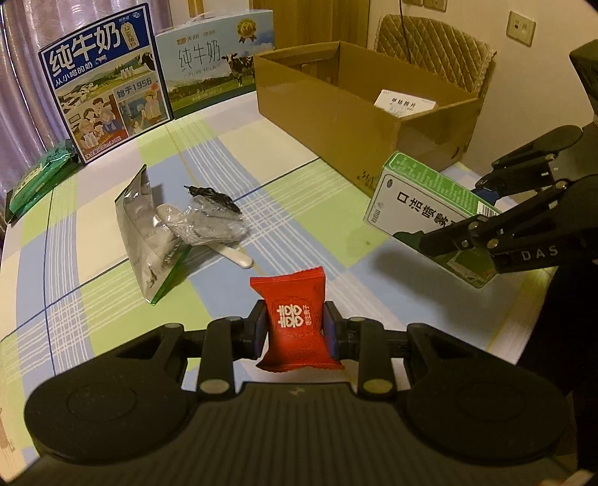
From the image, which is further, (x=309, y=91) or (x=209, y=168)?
(x=209, y=168)

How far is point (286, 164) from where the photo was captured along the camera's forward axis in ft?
1.365

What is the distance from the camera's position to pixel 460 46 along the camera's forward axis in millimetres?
572

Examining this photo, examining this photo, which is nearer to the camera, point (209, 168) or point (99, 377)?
point (99, 377)

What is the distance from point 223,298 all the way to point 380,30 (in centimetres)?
98.3

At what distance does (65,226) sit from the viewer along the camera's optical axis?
0.348m

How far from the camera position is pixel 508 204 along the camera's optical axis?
14.03 inches

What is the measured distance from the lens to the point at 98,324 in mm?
252

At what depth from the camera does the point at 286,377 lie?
223 mm

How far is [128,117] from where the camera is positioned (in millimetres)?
458

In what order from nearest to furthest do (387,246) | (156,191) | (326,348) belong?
(326,348) < (387,246) < (156,191)

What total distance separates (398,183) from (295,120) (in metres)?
0.305

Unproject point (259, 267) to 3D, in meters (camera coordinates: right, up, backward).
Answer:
(-0.041, -0.030, -0.303)

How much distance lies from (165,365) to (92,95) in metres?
0.562

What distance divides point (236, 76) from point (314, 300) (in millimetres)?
586

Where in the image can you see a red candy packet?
(293, 322)

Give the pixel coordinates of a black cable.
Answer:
(213, 194)

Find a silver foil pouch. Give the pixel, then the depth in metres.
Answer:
(146, 231), 0.275 metres

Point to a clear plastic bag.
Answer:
(213, 220)

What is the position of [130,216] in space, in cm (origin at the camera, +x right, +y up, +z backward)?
(-19.5, 2.7, -28.6)

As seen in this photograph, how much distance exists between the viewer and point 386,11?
718 millimetres

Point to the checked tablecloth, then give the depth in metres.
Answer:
(93, 239), 0.331 metres
